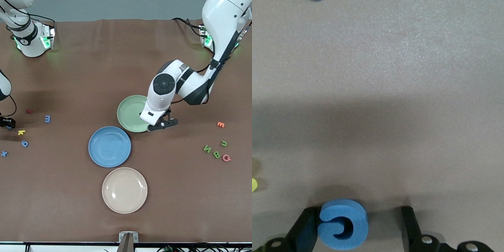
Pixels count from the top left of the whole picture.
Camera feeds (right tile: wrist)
To fit around the curled blue letter at 343,223, the fingers should spread 1.2 in.
The curled blue letter at 343,223 sits 5.9 in from the camera.
